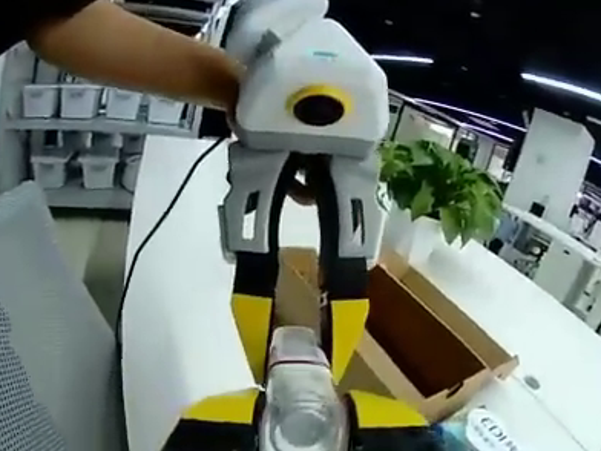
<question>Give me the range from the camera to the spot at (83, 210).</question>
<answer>213.6 cm</answer>
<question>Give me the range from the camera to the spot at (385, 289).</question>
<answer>47.0 cm</answer>
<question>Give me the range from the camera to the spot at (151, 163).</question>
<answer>100.3 cm</answer>
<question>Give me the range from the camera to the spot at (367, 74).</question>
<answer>12.8 cm</answer>
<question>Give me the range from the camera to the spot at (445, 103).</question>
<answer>551.6 cm</answer>
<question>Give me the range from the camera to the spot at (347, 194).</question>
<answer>17.7 cm</answer>
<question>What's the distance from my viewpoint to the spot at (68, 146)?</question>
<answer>212.0 cm</answer>
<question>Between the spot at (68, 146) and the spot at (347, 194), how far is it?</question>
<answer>282.7 cm</answer>
